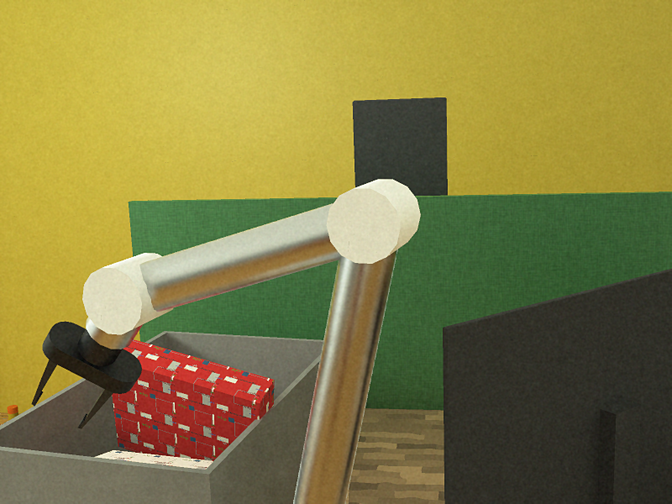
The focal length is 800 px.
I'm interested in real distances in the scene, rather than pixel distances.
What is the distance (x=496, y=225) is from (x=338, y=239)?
0.938 m

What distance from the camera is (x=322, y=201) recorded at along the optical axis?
5.785 feet

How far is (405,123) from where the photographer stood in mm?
2393

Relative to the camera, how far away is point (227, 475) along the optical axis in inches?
44.04

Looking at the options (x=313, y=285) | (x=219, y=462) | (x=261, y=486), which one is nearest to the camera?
(x=219, y=462)

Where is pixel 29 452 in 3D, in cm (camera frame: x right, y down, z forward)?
(-44.4, 29.0, 115.2)

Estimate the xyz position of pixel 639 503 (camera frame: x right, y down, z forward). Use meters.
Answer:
(0.448, 0.371, 1.172)

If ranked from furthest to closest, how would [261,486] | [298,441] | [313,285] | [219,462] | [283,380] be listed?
[313,285], [283,380], [298,441], [261,486], [219,462]

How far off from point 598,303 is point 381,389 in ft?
2.793

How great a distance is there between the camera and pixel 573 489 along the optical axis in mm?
1074

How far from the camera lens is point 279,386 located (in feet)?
5.491

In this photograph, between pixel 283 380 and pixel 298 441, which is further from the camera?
pixel 283 380

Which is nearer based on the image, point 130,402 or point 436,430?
point 130,402

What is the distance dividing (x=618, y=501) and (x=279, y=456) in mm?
530

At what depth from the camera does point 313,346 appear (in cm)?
163.2

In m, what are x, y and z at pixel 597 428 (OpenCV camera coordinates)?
(0.358, 0.242, 1.087)

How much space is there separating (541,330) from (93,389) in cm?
86.9

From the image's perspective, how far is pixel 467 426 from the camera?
937mm

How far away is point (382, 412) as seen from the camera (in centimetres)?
181.3

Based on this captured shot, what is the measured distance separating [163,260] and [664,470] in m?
0.814

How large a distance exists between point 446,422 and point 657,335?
0.405 meters

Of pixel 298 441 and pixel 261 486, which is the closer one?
pixel 261 486

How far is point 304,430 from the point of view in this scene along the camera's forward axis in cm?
143.2
